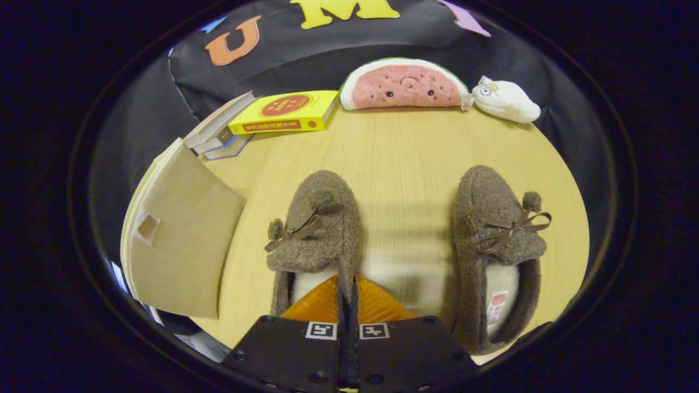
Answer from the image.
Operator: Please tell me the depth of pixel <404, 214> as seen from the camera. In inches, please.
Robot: around 7.3 in
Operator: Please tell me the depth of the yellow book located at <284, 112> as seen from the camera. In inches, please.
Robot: around 13.3 in
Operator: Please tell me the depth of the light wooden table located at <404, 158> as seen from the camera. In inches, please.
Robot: around 9.7 in
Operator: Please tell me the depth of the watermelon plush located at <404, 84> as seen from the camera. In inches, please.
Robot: around 11.0 in
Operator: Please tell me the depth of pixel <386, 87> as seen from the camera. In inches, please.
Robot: around 11.4 in
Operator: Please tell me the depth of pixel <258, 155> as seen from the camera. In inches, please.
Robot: around 13.1 in
